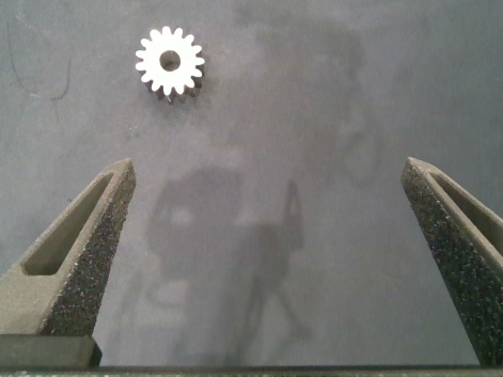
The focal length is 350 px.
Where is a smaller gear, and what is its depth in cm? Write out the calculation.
Pixel: (171, 65)
Edge pixels: (161, 32), (179, 98)
Size in pixels = √((179 - 161)² + (98 - 32)²) = 68 px
Real size ≈ 4.9 cm
Distance from the camera = focal length · real size / size in pixels = 350 · 4.9 / 68 = 25.2 cm
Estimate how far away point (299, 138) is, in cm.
29.4
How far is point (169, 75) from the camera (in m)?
0.26
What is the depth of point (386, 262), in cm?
30.4
